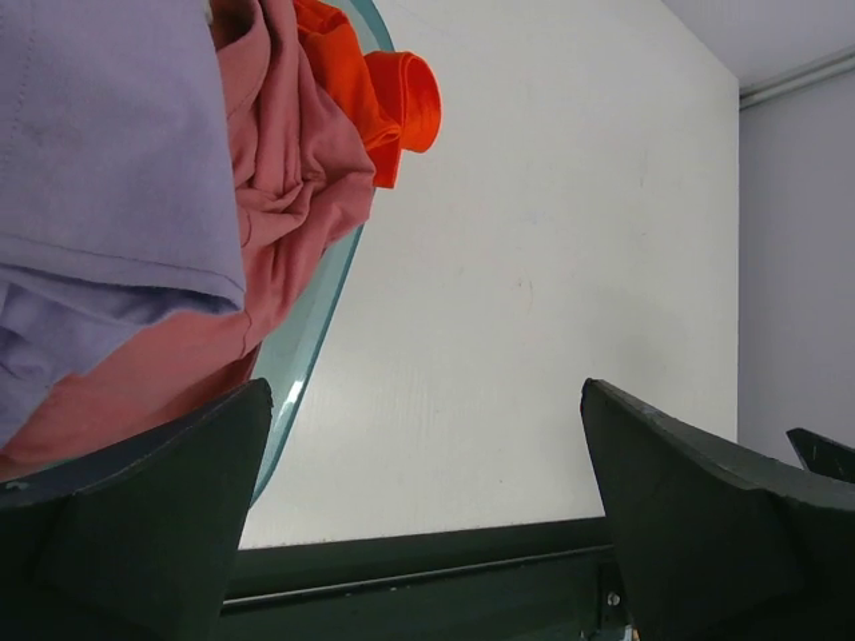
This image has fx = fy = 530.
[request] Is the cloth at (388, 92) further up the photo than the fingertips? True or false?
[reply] True.
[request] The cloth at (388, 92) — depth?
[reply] 301 mm, roughly.
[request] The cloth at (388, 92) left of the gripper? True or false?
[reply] True
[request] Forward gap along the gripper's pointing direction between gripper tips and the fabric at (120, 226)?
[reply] 48 mm ahead.
